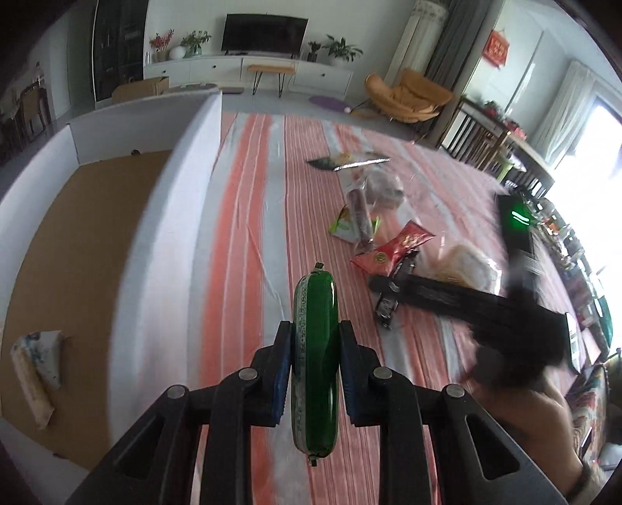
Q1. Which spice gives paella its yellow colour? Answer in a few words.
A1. Saffron

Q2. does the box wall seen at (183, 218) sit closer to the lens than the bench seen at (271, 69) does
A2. Yes.

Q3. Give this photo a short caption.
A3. Gripper holding a green package over a striped tablecloth

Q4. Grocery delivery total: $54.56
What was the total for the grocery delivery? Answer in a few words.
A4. $54.56

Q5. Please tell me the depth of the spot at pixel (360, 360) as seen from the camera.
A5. About 0.085 metres.

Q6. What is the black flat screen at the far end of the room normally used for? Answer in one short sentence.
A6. It is normally used for watching programmes and films.

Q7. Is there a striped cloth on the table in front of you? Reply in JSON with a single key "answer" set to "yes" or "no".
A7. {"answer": "yes"}

